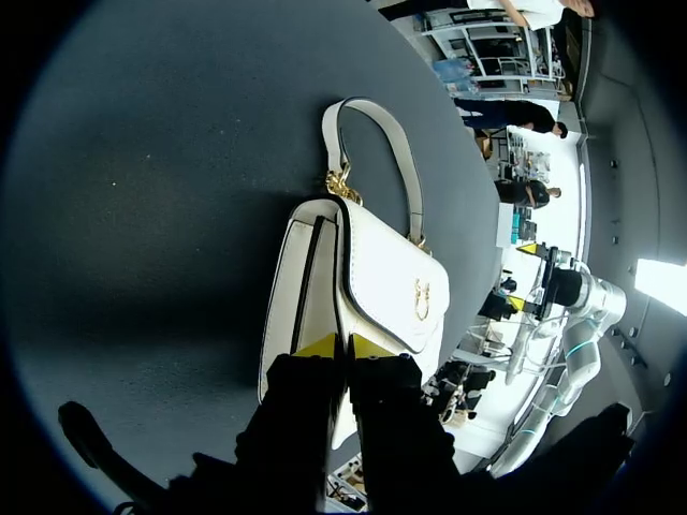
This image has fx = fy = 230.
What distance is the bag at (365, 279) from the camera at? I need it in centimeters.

approx. 11.9 cm

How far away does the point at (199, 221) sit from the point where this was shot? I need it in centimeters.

approx. 10.5 cm

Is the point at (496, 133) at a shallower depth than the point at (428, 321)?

no

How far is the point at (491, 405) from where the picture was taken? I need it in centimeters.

approx. 342.1 cm

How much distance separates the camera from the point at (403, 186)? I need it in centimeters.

approx. 24.9 cm

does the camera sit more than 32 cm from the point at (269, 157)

no

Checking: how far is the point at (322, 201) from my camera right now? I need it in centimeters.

approx. 12.2 cm

